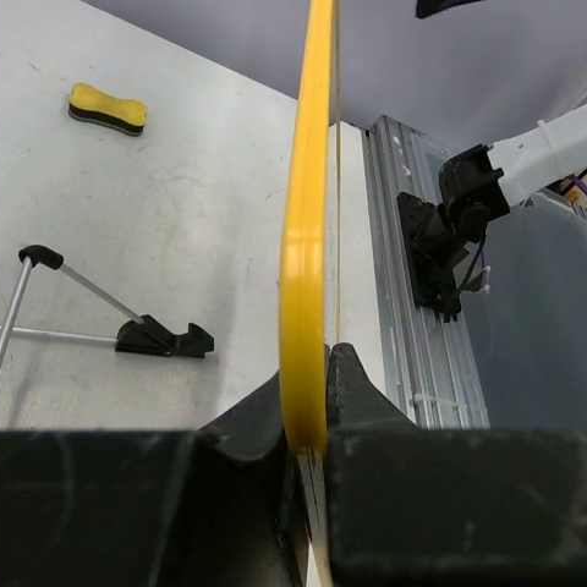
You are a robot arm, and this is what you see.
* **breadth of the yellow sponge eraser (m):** 0.033
